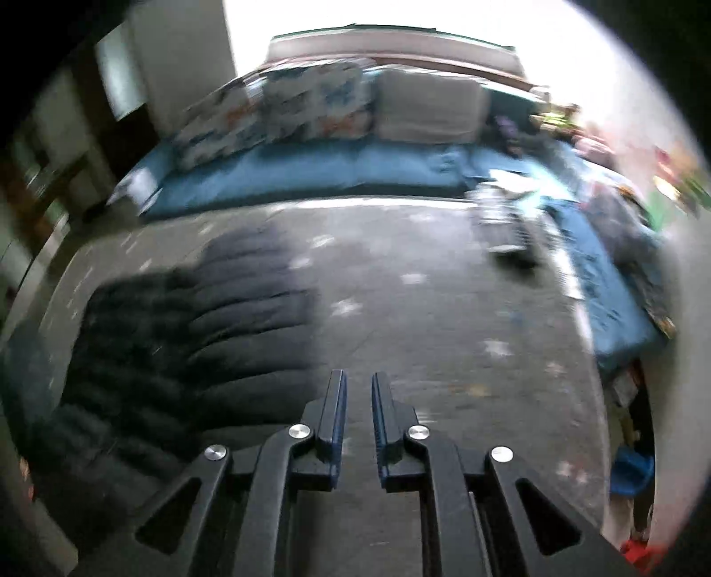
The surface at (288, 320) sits 31.1 cm from the camera.
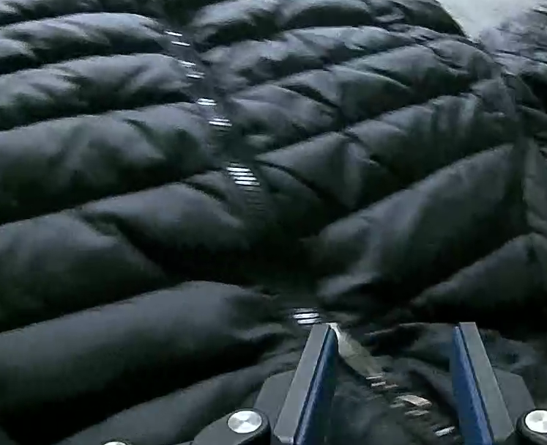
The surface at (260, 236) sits 20.1 cm from the camera.
